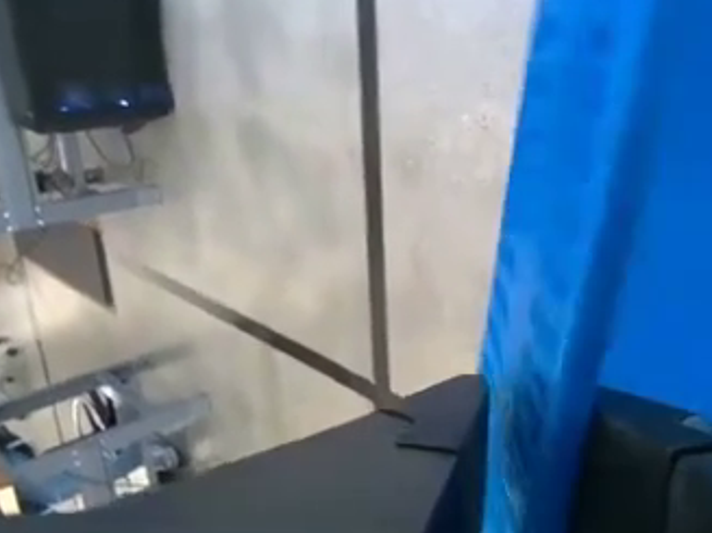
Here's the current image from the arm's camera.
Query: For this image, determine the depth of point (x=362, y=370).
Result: roughly 212.4 cm
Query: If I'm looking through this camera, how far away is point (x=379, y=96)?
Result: roughly 178.8 cm
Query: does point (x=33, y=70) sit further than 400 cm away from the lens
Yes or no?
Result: no
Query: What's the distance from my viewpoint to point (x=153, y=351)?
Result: roughly 333.1 cm
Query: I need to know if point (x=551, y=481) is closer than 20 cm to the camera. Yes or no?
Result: yes
